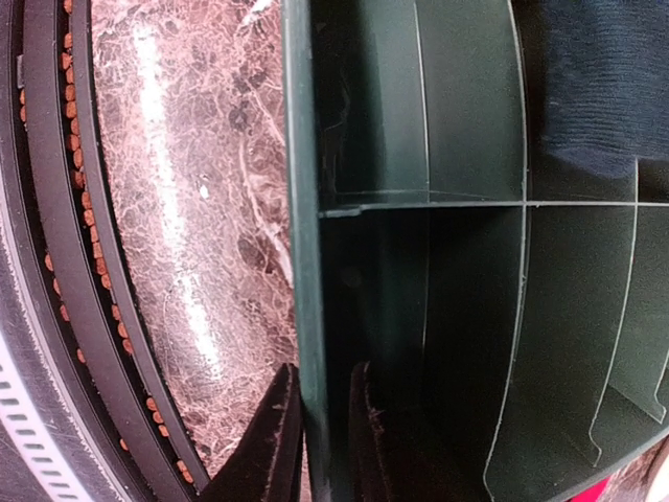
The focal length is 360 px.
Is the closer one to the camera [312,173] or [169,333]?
[312,173]

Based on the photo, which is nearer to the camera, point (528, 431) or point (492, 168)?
point (492, 168)

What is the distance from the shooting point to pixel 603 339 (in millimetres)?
111

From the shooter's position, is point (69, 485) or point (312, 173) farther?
point (69, 485)

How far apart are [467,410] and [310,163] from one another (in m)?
0.111

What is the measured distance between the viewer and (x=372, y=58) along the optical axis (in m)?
0.134

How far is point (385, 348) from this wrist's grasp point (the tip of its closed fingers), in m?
0.084

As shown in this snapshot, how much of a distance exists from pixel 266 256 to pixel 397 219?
0.057 metres

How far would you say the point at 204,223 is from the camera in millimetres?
142

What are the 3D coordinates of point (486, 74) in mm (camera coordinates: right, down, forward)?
(53, -58, 99)

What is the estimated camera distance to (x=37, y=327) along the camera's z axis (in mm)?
135

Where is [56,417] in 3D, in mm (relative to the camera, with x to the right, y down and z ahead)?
(-145, 90, 143)

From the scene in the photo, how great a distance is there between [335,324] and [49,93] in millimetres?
170

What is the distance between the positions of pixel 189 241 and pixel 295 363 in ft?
0.237

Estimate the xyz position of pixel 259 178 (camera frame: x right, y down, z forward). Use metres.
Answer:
(-0.026, -0.030, 0.142)

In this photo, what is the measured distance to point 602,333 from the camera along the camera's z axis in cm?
11.2

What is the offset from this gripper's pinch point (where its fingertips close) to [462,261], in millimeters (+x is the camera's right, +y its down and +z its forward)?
(49, -26, 43)

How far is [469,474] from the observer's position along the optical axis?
11.6 centimetres

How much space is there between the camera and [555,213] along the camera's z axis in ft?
0.458

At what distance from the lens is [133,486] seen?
6.37 inches

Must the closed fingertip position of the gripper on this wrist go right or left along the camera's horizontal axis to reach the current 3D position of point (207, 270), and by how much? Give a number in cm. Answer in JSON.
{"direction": "left", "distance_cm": 5.0}

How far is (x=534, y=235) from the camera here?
0.156m

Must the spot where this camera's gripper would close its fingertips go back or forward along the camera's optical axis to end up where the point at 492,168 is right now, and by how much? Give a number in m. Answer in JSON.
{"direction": "forward", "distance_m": 0.022}

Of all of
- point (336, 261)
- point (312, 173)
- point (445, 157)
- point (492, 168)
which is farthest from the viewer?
point (336, 261)

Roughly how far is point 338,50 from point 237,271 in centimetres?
10.2

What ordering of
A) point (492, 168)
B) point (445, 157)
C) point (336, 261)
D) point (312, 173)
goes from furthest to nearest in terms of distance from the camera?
point (336, 261)
point (445, 157)
point (492, 168)
point (312, 173)

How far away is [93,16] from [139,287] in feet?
0.420
